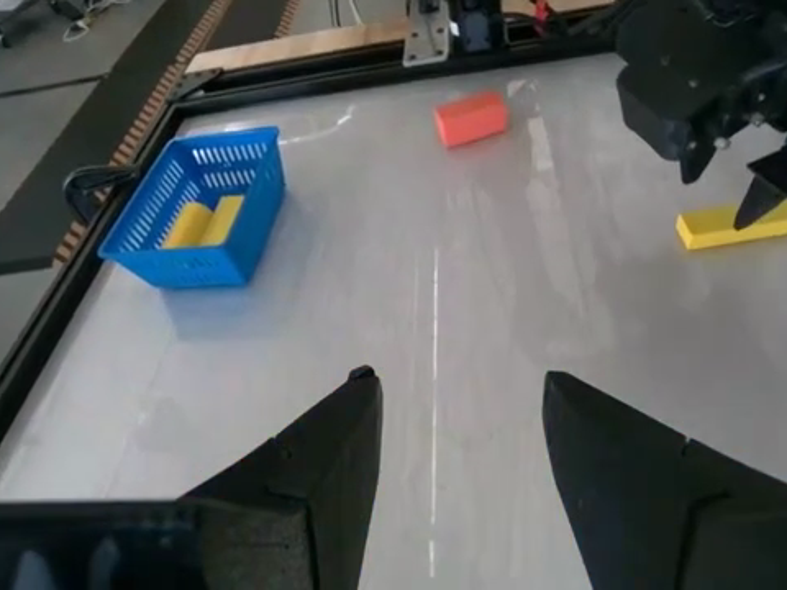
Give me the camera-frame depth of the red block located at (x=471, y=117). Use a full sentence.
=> The range from the camera to the red block located at (x=471, y=117) is 486 mm.
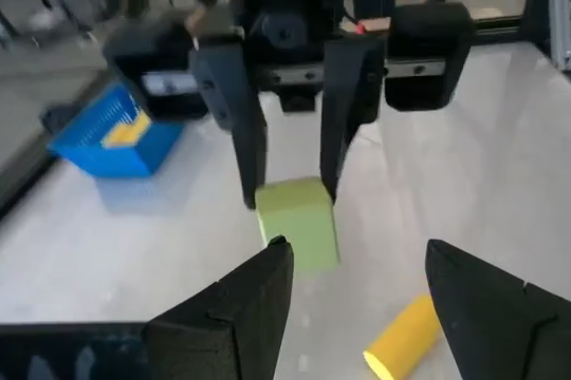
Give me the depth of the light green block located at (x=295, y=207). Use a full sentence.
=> The range from the camera to the light green block located at (x=295, y=207) is 136 mm.
